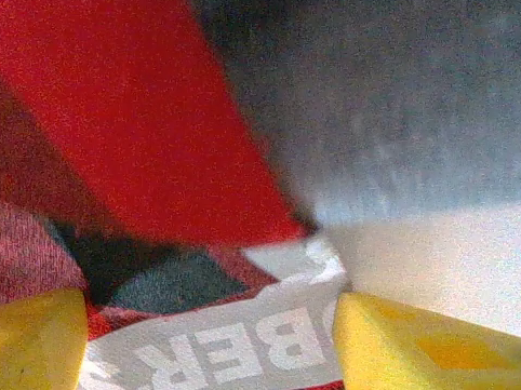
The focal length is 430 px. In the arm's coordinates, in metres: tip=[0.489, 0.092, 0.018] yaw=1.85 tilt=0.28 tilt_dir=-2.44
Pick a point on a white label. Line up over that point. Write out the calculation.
White label: pixel (221, 353)
Spot straight below the gripper: (211, 308)
Gap right in the image ≈ 0.001 m
Gap up in the image ≈ -0.013 m
Image right, in the arm's axes = (cos(yaw), sin(yaw)) = (cos(1.85), sin(1.85)) = (-0.276, 0.961)
Image up, in the arm's axes = (-sin(yaw), cos(yaw)) = (-0.961, -0.276)
Move = gap right * image right + gap up * image up = 0.001 * (-0.276, 0.961) + (-0.013) * (-0.961, -0.276) = (0.012, 0.005) m
Goal = tip + move = (0.489, 0.092) + (0.012, 0.005) = (0.501, 0.097) m
Distance to move = sqrt(0.012^2 + 0.005^2) = 0.013 m
Lined up to begin with (within 0.02 m)? 0.013 < 0.02, so yes
